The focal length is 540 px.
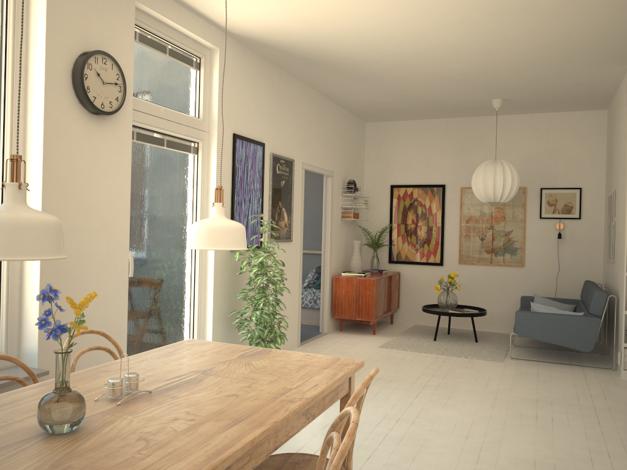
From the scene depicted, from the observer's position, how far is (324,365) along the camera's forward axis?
219 centimetres

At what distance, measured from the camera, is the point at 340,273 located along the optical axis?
719 cm

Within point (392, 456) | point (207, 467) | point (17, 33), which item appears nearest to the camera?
point (207, 467)

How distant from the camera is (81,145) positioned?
10.2 feet

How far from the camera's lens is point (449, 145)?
755 cm

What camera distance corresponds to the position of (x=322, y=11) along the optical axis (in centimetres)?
396

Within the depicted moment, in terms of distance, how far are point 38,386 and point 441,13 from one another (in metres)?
3.52

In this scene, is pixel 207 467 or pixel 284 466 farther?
pixel 284 466

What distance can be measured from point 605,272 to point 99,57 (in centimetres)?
598

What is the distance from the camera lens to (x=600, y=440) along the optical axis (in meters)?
3.48

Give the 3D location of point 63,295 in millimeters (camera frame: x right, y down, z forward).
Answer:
(-1394, 358, 3025)

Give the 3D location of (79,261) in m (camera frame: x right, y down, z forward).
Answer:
(-1.34, 0.18, 3.13)

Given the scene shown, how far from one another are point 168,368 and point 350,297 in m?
4.78

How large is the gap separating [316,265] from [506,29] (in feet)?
15.8

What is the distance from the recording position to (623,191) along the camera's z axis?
17.1 feet

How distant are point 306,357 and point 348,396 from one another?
9.7 inches

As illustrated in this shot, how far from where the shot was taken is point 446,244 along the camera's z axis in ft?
24.8

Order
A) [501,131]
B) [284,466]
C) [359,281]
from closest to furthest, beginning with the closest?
1. [284,466]
2. [359,281]
3. [501,131]

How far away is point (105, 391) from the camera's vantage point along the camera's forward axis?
177 cm

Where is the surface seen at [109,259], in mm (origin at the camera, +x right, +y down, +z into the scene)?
(-1256, 177, 3339)

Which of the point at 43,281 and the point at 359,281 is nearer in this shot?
the point at 43,281

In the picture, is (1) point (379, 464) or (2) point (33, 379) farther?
(1) point (379, 464)

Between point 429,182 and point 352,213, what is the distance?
1.34m
